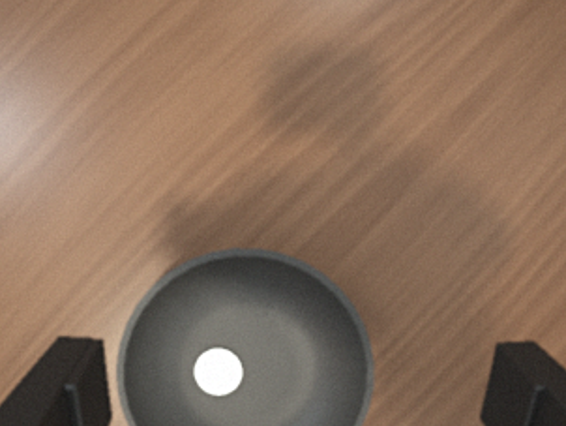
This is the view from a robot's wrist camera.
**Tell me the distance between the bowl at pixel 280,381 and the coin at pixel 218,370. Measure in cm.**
Around 2.7 centimetres.

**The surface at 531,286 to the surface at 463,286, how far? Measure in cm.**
Estimated: 3.6 centimetres.

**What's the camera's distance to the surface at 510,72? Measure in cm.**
The surface at 510,72 sits about 23.9 centimetres away.

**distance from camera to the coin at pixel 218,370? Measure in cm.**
It's roughly 21.3 centimetres from the lens.

